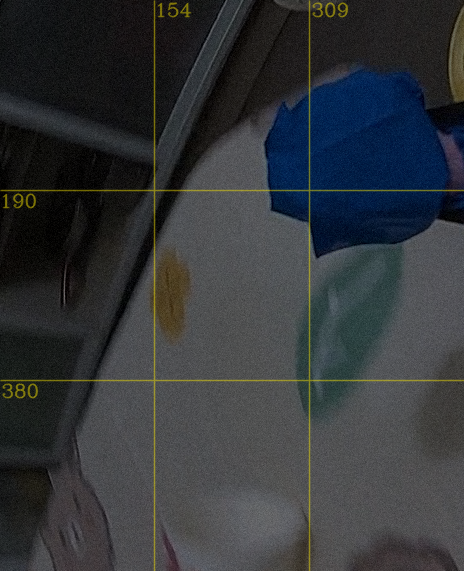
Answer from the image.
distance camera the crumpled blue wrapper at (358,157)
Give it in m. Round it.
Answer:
Approximately 0.09 metres
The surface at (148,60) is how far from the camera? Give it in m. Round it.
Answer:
Approximately 1.12 metres
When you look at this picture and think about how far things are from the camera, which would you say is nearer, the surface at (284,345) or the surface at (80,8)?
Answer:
The surface at (284,345)
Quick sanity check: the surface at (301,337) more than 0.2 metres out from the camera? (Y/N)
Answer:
Y
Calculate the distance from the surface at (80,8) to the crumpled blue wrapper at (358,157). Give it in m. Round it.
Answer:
Approximately 1.10 metres
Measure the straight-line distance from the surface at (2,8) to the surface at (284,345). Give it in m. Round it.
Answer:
Approximately 0.98 metres
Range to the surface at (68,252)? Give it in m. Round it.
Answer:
Approximately 1.59 metres
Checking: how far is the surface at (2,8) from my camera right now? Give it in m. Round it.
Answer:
Approximately 0.90 metres
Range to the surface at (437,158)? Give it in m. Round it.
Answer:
Approximately 0.09 metres
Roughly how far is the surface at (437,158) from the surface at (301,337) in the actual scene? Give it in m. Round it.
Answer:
Approximately 0.20 metres
